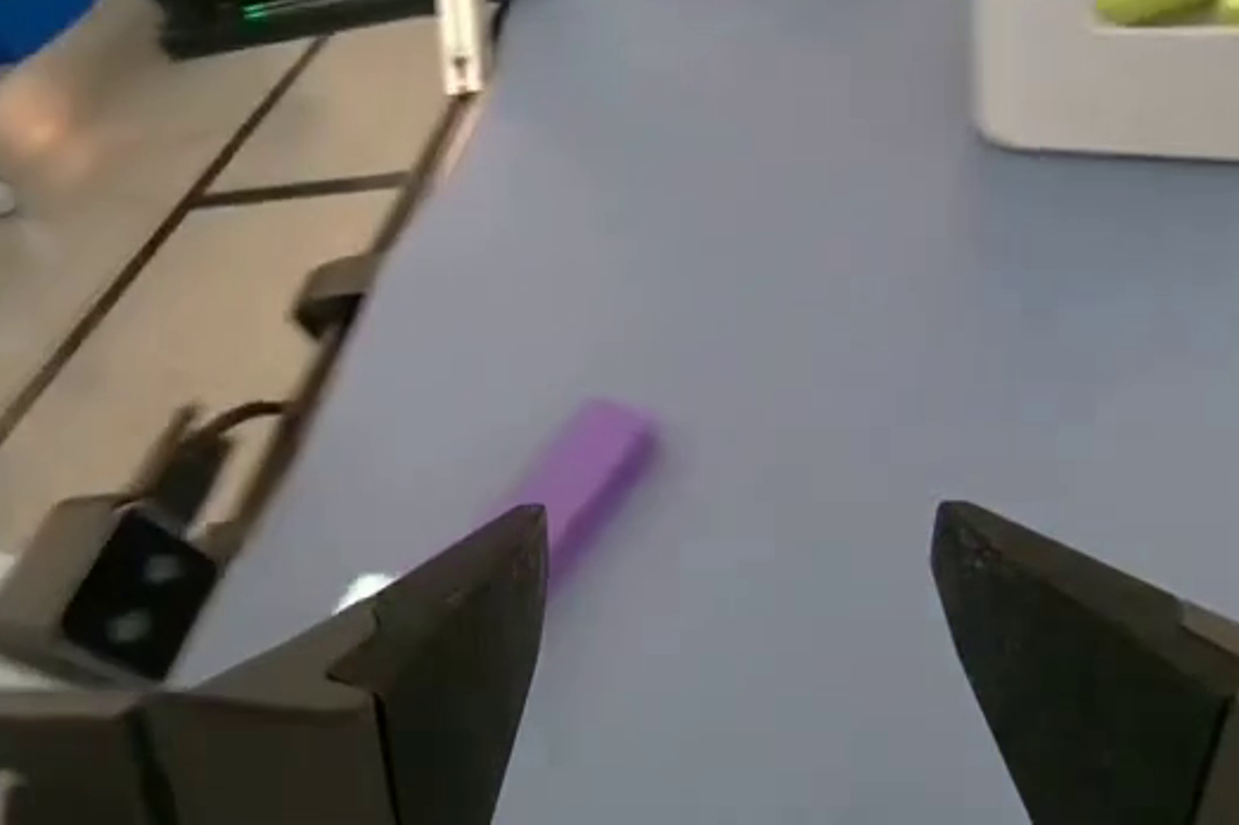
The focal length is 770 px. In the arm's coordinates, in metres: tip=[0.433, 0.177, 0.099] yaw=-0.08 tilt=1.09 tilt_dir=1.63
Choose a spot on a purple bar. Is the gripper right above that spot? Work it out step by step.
Purple bar: at (591, 465)
Spot straight below the gripper: (816, 745)
Gap right in the picture ≈ -0.054 m
Gap up in the picture ≈ 0.077 m
Picture right, in the arm's axes = (cos(yaw), sin(yaw)) = (cos(-0.08), sin(-0.08)) = (0.997, -0.080)
Picture up, in the arm's axes = (-sin(yaw), cos(yaw)) = (0.080, 0.997)
Move = gap right · picture right + gap up · picture up = -0.054 · (0.997, -0.080) + 0.077 · (0.080, 0.997) = (-0.048, 0.081) m
Target = tip + move = (0.433, 0.177) + (-0.048, 0.081) = (0.385, 0.258) m
Length of the move = √((-0.048)² + 0.081²) = 0.094 m
Lined up (within 0.02 m)? 0.094 ≥ 0.02, so no
